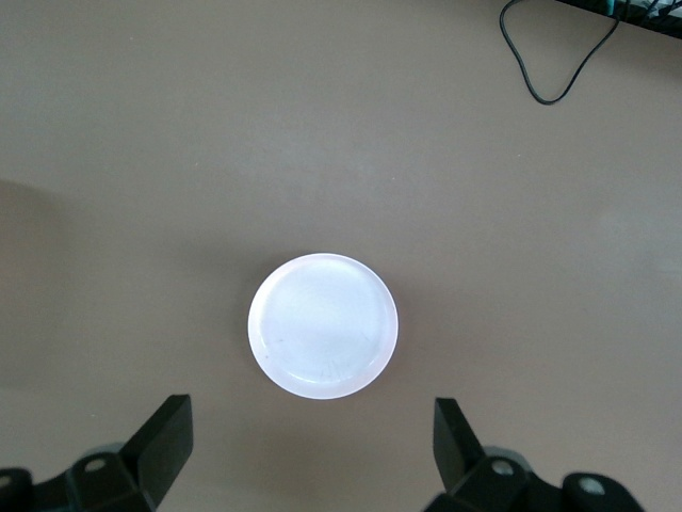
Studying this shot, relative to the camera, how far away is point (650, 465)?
56.0cm

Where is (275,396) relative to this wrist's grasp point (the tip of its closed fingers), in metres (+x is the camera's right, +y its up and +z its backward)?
(-0.078, -0.120, -0.369)

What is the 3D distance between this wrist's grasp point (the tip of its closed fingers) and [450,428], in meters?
0.058

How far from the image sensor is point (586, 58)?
1.640ft

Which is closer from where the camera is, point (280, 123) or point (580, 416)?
point (280, 123)

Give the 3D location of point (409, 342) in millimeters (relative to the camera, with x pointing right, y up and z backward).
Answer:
(85, -110, -532)

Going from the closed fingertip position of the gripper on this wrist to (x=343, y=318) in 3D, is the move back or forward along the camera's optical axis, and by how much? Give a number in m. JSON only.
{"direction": "forward", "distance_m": 0.356}

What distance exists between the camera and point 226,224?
510mm

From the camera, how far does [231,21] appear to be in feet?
1.592

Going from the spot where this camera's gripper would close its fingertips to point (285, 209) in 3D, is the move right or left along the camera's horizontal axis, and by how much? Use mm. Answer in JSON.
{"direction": "left", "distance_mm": 62}

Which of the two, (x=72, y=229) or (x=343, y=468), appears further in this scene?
(x=343, y=468)

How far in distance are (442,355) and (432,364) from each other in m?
0.018

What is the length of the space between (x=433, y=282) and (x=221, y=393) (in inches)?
12.10

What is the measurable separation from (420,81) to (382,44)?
64 mm

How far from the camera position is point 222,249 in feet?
1.682

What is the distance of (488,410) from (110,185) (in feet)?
1.840

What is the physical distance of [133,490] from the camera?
99 mm

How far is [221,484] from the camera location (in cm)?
54.0

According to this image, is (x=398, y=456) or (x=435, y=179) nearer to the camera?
(x=435, y=179)

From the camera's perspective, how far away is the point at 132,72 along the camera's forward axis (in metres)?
0.487

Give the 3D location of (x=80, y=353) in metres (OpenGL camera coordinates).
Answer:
(-0.334, -0.122, -0.518)

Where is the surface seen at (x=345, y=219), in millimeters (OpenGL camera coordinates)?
(2, 48, -514)

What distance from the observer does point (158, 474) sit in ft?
0.400

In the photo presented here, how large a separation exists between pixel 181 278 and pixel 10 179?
9.29 inches

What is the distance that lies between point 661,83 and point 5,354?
0.888m
